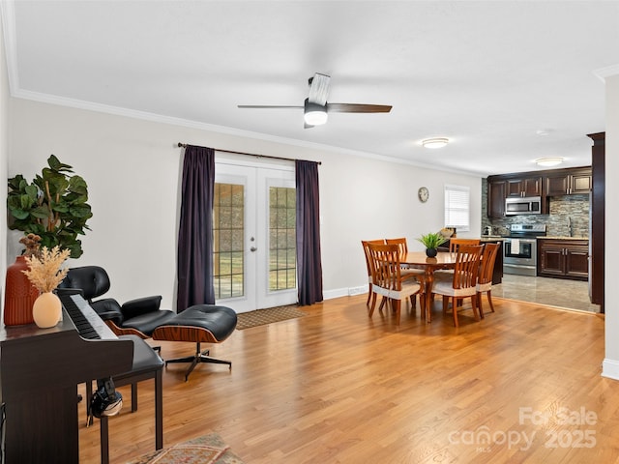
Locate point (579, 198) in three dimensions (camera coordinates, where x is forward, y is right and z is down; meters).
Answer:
(8.33, 6.03, -0.74)

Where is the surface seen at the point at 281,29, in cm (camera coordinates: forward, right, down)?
(239, -18, -130)

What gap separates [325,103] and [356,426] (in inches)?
96.5

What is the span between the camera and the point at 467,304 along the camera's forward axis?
5863 millimetres

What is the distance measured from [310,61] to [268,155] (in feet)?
8.49

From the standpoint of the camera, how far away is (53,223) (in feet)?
10.5

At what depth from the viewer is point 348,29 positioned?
2387 mm

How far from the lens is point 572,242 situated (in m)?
7.89

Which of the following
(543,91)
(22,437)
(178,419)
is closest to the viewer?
(22,437)

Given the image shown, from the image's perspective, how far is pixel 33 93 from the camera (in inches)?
140

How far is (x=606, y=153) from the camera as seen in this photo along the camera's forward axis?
10.0ft

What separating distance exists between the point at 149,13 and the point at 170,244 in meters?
2.74

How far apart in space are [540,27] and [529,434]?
2.52 m

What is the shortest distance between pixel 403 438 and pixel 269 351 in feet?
5.79

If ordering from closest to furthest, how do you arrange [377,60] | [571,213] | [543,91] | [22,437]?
[22,437] < [377,60] < [543,91] < [571,213]

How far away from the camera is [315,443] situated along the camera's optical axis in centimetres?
214

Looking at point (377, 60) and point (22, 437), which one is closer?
point (22, 437)

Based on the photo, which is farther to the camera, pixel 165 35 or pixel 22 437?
pixel 165 35

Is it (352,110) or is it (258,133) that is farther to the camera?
(258,133)

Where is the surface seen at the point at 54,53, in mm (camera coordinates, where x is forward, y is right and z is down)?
(2766, -1887, -1322)

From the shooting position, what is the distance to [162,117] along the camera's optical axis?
433cm

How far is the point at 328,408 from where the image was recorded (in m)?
2.54

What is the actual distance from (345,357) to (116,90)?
3.31 metres
